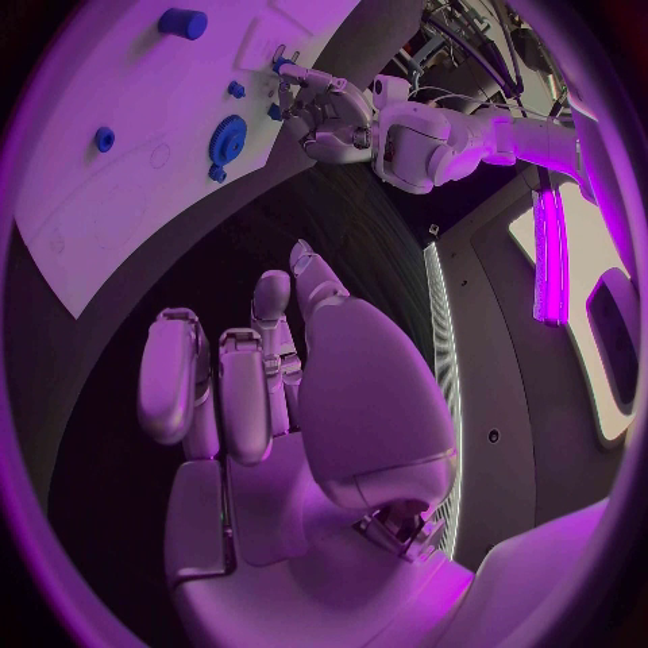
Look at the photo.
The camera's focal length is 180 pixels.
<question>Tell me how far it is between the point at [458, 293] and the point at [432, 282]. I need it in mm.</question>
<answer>458 mm</answer>
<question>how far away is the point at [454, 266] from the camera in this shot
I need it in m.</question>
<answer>1.937 m</answer>
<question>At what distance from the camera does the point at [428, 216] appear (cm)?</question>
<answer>235.8 cm</answer>
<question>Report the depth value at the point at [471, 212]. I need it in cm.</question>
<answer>212.2 cm</answer>
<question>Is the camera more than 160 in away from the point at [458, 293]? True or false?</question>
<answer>False</answer>
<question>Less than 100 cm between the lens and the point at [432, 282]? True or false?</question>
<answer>False</answer>
